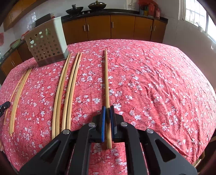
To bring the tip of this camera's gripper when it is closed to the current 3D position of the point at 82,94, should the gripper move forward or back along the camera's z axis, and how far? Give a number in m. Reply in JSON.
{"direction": "forward", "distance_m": 0.023}

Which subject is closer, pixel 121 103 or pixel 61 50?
pixel 121 103

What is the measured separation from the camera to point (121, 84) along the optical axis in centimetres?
16.5

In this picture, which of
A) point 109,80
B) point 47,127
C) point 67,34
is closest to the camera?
point 47,127

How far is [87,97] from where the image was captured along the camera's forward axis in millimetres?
148

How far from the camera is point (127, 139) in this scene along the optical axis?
60 millimetres

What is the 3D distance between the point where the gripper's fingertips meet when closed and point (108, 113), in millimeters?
8

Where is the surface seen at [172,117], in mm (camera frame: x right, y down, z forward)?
(120, 56, 113)

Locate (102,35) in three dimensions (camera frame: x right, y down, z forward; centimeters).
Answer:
(-8.5, -85.4, 118.0)

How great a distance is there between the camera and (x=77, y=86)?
16.4 centimetres

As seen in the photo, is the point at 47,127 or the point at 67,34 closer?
the point at 47,127

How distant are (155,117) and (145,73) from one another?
109mm

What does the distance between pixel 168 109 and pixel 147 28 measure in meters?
1.631

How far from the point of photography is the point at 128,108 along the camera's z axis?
0.433ft

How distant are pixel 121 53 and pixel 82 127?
244mm

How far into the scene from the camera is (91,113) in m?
0.128

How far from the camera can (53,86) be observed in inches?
6.53

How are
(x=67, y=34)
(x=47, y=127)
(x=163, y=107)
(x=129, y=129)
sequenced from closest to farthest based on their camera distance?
(x=129, y=129) < (x=47, y=127) < (x=163, y=107) < (x=67, y=34)

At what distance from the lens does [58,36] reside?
171mm

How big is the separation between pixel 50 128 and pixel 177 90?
27.9cm

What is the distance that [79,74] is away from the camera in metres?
0.189

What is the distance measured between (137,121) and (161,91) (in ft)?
0.289

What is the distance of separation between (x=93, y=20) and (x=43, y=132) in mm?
1385

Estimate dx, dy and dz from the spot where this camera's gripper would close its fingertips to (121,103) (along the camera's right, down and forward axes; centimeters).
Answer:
(2.3, -1.0, 1.0)

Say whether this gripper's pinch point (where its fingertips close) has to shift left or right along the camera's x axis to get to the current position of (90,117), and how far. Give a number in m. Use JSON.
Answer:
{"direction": "left", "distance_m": 0.029}

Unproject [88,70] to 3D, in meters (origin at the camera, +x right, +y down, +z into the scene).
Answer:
(-0.045, -0.040, 0.194)

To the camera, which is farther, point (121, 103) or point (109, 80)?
point (109, 80)
